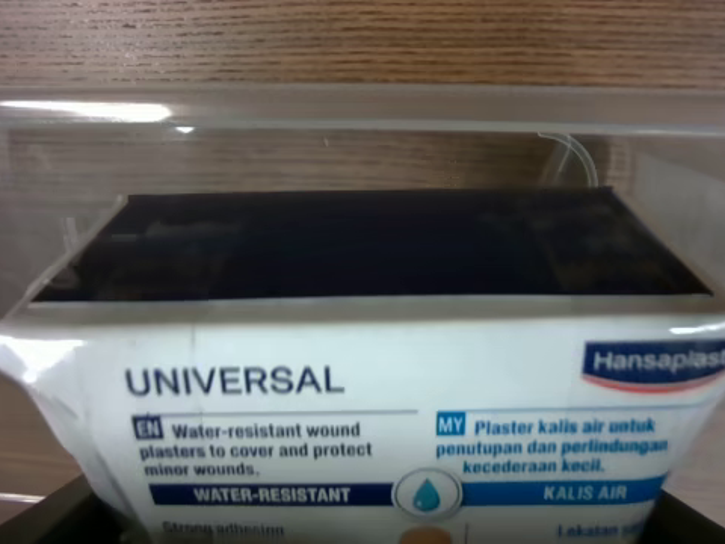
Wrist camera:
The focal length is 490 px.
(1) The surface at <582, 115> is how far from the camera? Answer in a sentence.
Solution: The estimated depth of the surface at <582, 115> from the camera is 6.4 in.
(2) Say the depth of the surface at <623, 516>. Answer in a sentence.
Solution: The surface at <623, 516> is at a depth of 2.4 in.
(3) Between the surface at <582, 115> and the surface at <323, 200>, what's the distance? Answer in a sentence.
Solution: The estimated distance from the surface at <323, 200> to the surface at <582, 115> is 4.7 in.
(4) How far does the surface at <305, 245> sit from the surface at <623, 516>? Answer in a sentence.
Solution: The direct distance between the surface at <623, 516> and the surface at <305, 245> works out to 2.1 in.
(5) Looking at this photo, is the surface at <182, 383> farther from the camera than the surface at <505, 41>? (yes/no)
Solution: no
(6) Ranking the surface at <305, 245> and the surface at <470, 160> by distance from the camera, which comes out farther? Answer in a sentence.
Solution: In terms of distance to the camera, between the surface at <305, 245> and the surface at <470, 160> the larger belongs to the surface at <470, 160>.
